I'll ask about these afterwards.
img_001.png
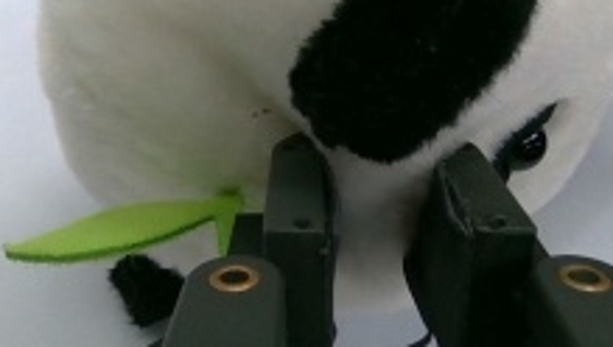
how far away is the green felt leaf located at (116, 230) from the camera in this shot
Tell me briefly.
0.108 m from the camera.
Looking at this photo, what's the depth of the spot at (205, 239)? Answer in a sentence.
The camera is 0.122 m from the spot at (205, 239).
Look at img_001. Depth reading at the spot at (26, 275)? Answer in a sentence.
Its depth is about 0.157 m.
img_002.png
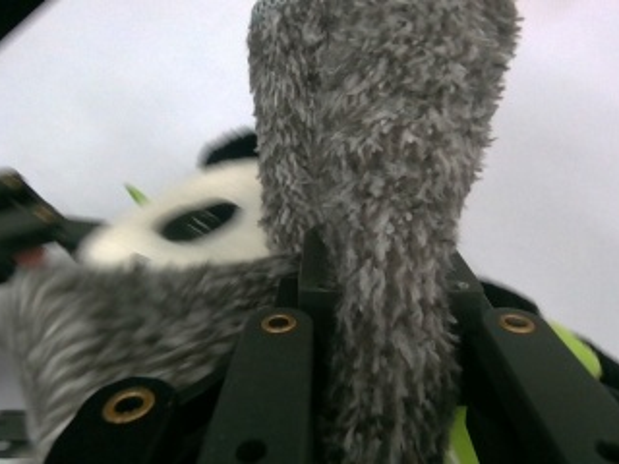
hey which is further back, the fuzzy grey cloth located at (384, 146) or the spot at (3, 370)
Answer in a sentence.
I'd go with the spot at (3, 370).
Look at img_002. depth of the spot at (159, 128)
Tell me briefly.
0.285 m.
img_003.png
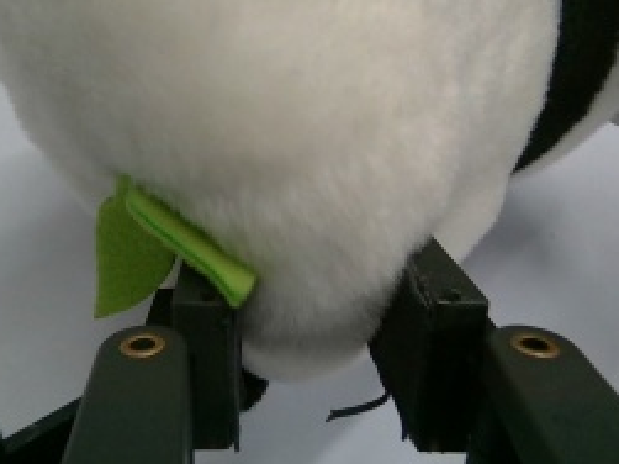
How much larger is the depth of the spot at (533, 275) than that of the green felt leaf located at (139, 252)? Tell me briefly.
Estimated 0.147 m.
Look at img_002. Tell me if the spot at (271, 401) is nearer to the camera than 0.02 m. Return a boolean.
False
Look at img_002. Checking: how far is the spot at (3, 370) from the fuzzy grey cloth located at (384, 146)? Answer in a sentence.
They're about 0.287 m apart.
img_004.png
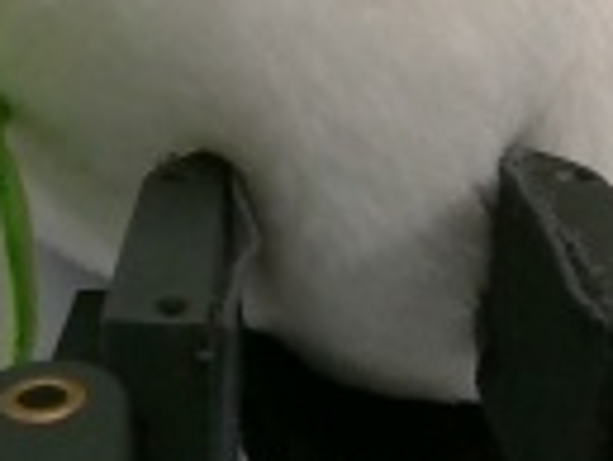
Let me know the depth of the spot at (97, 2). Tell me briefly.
About 0.096 m from the camera.
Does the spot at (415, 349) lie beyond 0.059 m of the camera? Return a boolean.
True
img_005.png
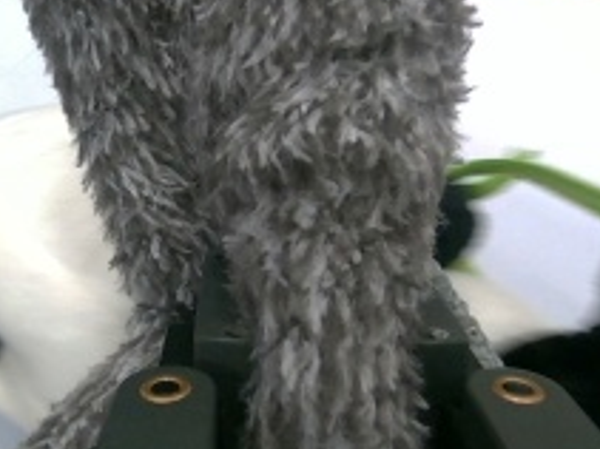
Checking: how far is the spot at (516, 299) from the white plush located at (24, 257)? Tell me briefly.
Approximately 0.186 m.
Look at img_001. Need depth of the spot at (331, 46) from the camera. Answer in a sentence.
That's 0.084 m.
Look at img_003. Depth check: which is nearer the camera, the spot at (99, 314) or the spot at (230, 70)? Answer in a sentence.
I'd say the spot at (230, 70).
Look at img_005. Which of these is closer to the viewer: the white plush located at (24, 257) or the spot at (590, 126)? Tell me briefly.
Should be the white plush located at (24, 257).
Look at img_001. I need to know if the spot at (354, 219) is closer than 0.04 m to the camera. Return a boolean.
False
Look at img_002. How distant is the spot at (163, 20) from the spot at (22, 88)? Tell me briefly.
~0.121 m
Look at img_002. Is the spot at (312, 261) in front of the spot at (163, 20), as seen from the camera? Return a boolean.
True
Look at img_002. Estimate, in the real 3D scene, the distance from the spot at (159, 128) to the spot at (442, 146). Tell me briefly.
About 0.249 m.
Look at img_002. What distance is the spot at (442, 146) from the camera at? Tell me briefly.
Somewhere near 0.075 m.
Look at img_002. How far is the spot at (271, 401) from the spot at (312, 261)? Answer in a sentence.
That's roughly 0.038 m.
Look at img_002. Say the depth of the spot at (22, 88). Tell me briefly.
Maybe 0.333 m.
